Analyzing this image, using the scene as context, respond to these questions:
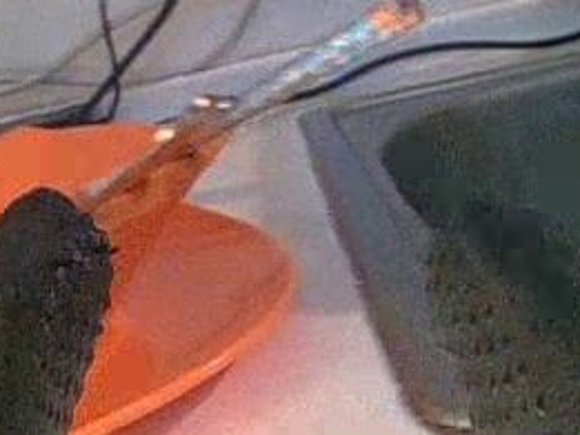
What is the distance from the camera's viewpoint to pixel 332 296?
315 mm

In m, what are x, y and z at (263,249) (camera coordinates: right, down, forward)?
(-0.011, 0.012, 0.334)

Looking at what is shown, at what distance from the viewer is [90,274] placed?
94 mm

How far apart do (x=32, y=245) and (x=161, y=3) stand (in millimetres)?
583

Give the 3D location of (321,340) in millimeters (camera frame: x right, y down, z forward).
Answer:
(9, 38, 283)

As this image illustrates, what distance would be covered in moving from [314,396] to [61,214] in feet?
0.557

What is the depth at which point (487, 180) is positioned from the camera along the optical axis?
23.59 inches

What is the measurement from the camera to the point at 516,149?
23.46 inches

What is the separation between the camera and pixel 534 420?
0.082 m

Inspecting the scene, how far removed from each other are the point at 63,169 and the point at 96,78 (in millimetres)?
296

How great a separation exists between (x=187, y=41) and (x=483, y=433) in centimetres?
59.4

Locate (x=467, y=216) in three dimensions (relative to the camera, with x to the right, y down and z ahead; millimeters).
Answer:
(18, 0, 96)

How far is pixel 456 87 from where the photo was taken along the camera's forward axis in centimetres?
60.2

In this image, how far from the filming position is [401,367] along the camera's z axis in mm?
254

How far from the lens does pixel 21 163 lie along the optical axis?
380 millimetres

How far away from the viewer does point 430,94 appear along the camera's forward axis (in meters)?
0.595
